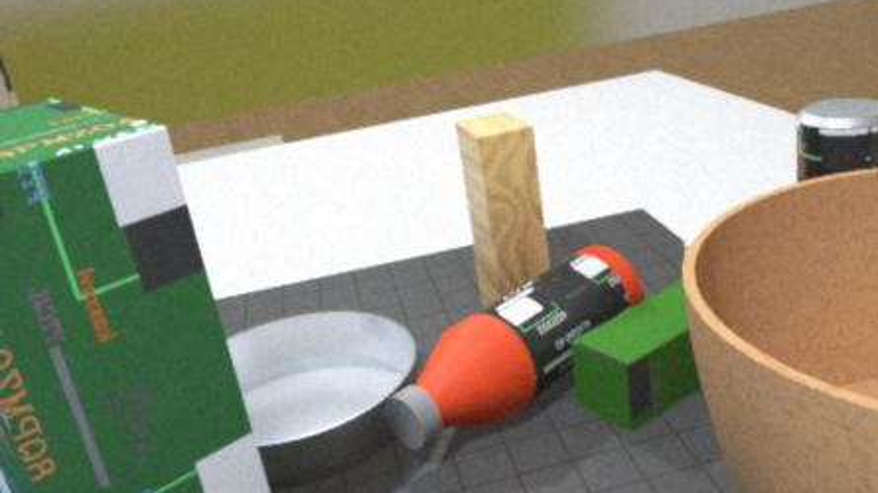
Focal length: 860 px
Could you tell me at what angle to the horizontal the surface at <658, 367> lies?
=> about 90 degrees
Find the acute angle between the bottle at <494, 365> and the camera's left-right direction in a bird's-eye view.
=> about 44 degrees
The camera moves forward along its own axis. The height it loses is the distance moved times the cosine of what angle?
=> about 68 degrees
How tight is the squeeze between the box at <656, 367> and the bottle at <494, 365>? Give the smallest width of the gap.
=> about 0.8 centimeters
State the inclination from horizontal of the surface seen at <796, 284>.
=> about 79 degrees
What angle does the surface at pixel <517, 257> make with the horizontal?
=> about 90 degrees
